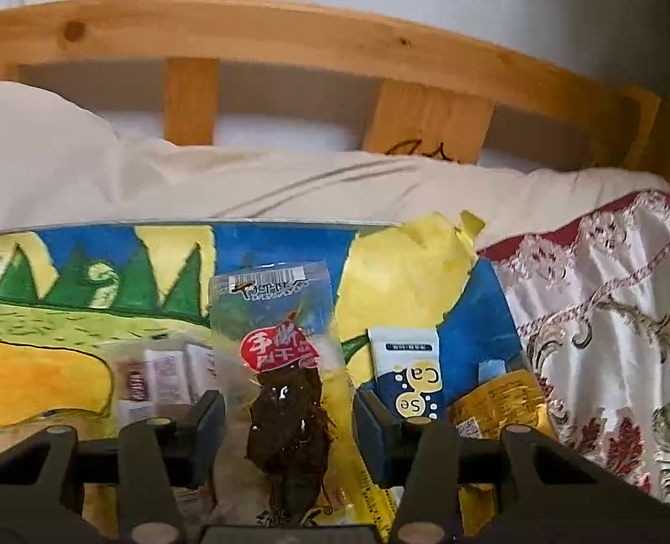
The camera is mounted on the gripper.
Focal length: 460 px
Question: Is distance camera to the point at (602, 443) smaller than 5 inches?
Answer: No

Question: Range to the point at (235, 52) in inches?
Answer: 14 inches.

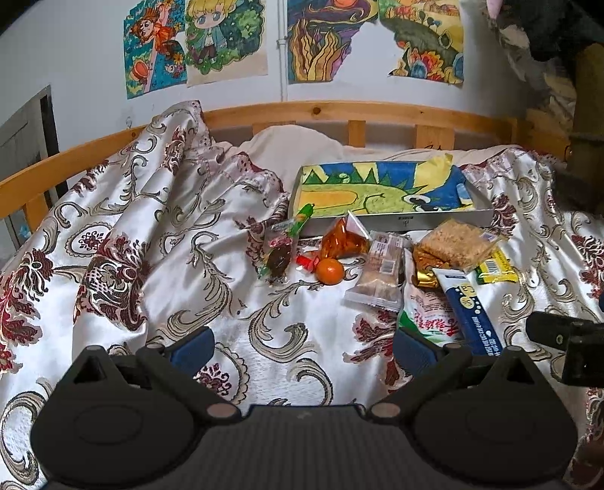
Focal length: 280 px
Question: Is distance camera to the point at (219, 96) smaller than 10 inches?
Answer: No

Question: Range to the point at (253, 146) in inches?
Answer: 24 inches.

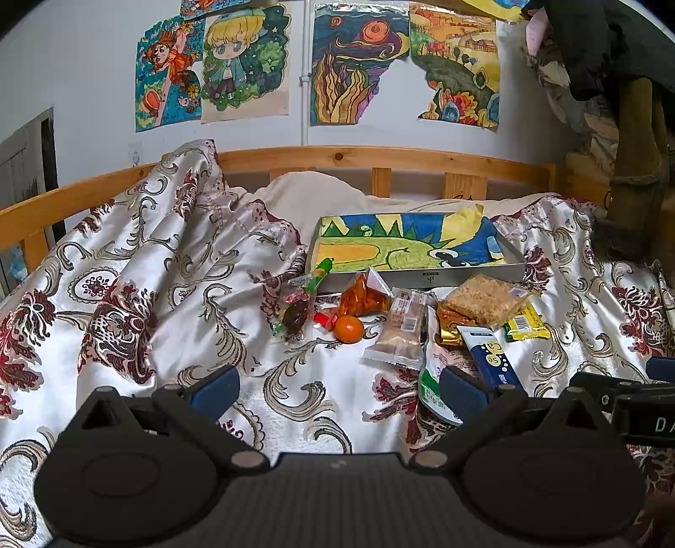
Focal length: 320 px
Question: Is distance camera to the point at (496, 117) smaller than 70 inches?
Answer: Yes

Question: Range to the point at (407, 338) in inches?
Answer: 11 inches.

